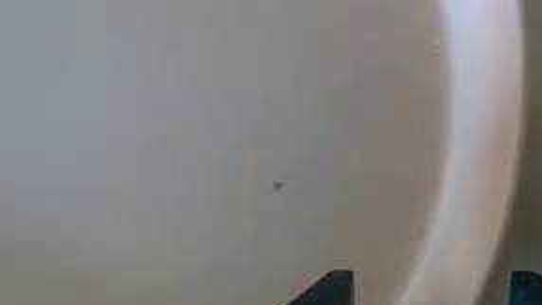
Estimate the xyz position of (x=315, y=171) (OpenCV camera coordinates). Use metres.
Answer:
(0.010, 0.004, 0.129)

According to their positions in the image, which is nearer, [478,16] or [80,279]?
[478,16]

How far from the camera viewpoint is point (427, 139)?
0.124 metres

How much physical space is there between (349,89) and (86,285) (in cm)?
7.1

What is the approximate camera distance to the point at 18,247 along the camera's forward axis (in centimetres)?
14.3

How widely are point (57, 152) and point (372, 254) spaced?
7.1 centimetres

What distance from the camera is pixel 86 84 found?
5.51 inches

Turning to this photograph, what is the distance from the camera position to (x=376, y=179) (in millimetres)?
126

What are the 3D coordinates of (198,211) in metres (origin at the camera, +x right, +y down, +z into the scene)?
(-0.015, 0.013, 0.135)

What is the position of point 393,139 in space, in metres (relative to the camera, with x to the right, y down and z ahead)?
(0.026, -0.003, 0.126)

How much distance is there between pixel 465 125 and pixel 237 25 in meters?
0.051

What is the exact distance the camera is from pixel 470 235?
118 millimetres

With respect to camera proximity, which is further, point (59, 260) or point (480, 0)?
point (59, 260)

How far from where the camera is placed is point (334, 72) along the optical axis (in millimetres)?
128

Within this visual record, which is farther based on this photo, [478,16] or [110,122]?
[110,122]

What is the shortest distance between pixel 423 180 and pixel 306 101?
0.029 meters

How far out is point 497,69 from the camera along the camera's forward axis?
0.116 m

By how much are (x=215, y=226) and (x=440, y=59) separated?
0.059m

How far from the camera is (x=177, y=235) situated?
0.445 ft

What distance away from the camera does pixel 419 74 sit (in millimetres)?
124

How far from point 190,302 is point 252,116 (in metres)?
0.042
